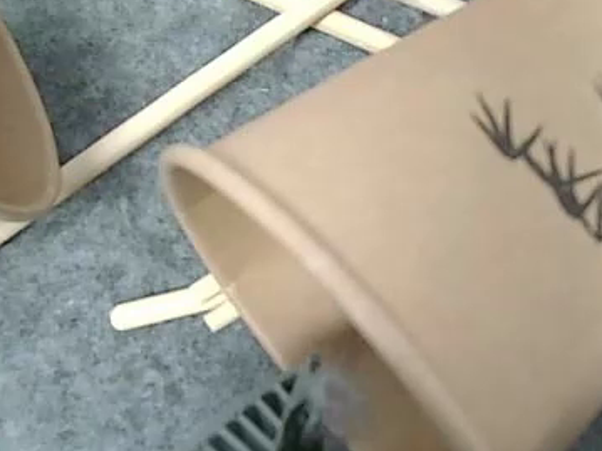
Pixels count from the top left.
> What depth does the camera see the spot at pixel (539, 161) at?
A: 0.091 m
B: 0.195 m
A
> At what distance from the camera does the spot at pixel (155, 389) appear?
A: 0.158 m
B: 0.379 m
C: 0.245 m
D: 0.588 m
A
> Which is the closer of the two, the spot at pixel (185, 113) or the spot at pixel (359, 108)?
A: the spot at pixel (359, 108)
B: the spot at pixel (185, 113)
A
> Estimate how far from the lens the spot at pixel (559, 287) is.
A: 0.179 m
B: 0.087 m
B
